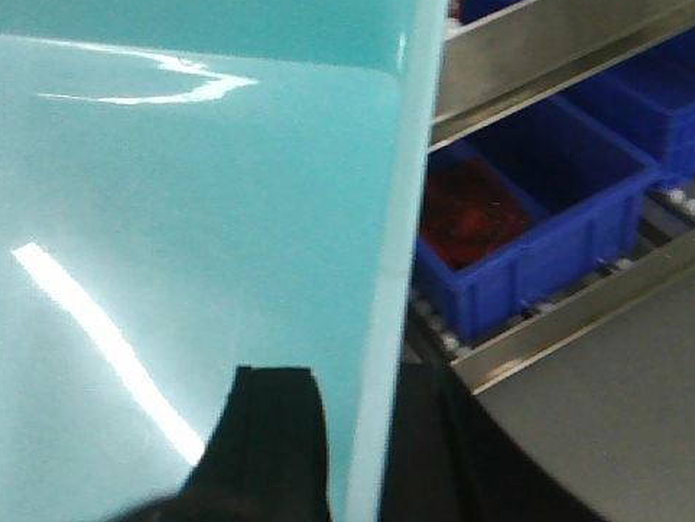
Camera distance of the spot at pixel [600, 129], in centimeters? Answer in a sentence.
The estimated depth of the spot at pixel [600, 129] from the camera is 104.0 cm.

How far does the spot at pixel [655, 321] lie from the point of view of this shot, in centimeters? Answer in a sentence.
The spot at pixel [655, 321] has a depth from the camera of 104.5 cm.

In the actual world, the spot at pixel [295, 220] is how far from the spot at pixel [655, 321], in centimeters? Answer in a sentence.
The segment joining the spot at pixel [295, 220] and the spot at pixel [655, 321] has a length of 95.6 cm.

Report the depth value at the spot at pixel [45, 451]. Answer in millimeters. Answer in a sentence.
The spot at pixel [45, 451] sits 192 mm from the camera.

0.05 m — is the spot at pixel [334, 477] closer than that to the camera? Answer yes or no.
no

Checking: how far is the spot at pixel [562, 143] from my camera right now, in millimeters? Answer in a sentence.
Along the camera's viewing axis, the spot at pixel [562, 143] is 1133 mm out.

